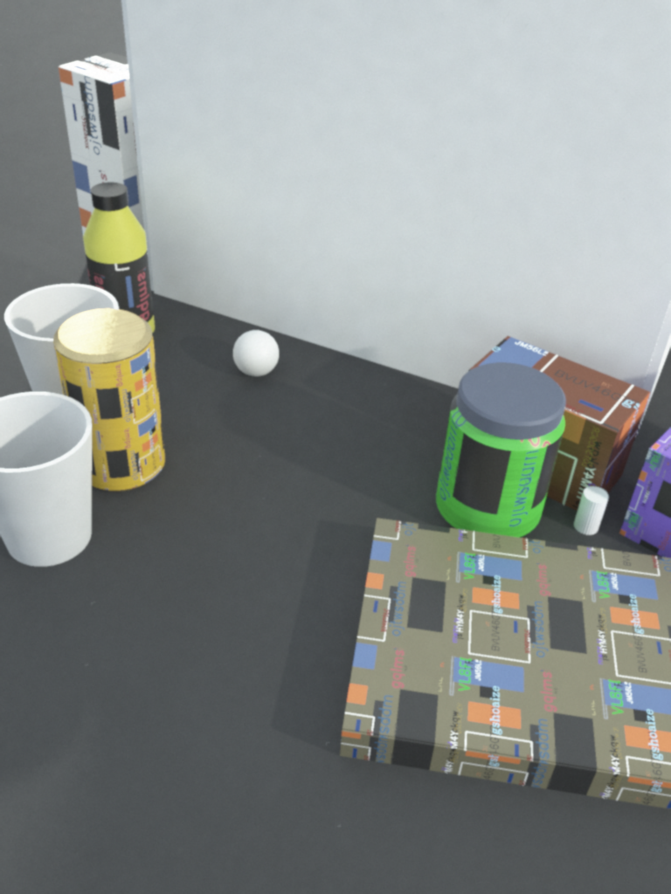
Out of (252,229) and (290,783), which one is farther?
(252,229)

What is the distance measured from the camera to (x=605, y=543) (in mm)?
639

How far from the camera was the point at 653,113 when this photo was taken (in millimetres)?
583

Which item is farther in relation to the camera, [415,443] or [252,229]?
[252,229]

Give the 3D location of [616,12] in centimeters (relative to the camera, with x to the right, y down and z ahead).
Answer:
(17.8, -27.5, 56.0)

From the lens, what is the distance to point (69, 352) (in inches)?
22.94

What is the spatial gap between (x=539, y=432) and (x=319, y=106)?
0.316 m

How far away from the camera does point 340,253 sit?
0.756m

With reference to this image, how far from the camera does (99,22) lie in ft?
5.346

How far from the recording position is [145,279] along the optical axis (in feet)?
2.583

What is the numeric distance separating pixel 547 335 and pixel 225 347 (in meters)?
0.290

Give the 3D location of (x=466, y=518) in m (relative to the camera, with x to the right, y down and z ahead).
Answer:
(0.092, 0.050, 0.623)

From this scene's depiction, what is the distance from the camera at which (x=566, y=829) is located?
47.0 cm

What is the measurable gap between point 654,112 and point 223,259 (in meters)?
0.396

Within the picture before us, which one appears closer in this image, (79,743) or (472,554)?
(79,743)

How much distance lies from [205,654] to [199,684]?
22 mm

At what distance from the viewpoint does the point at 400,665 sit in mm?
516
